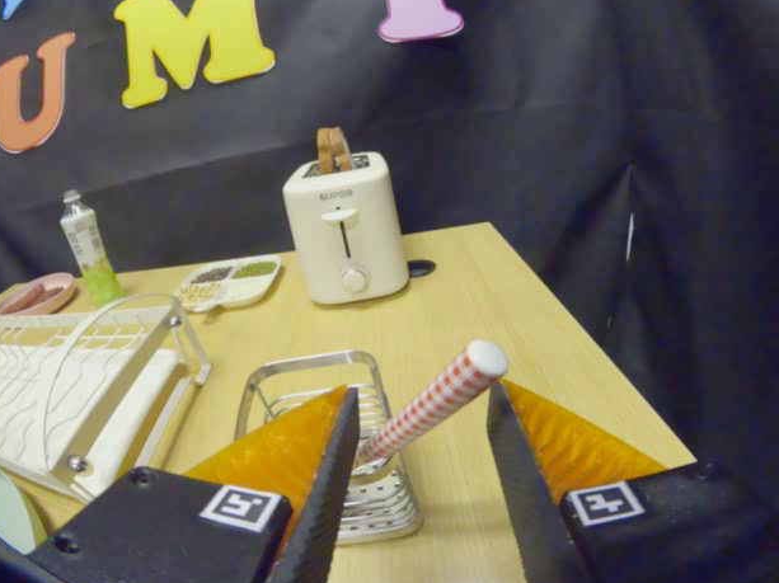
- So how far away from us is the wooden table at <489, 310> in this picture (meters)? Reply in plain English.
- The wooden table at <489, 310> has a depth from the camera of 0.395 m.
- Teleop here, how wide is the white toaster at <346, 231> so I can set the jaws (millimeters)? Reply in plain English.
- Width-wise, the white toaster at <346, 231> comes in at 115 mm.
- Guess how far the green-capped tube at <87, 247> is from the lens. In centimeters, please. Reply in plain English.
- From where the picture was taken, the green-capped tube at <87, 247> is about 45.2 cm away.
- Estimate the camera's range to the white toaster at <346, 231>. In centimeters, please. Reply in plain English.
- Measured from the camera, the white toaster at <346, 231> is 42.5 cm away.
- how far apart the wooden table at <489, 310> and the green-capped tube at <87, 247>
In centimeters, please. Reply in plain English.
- Measured in 3D, the distance from the wooden table at <489, 310> to the green-capped tube at <87, 247> is 57.4 cm.
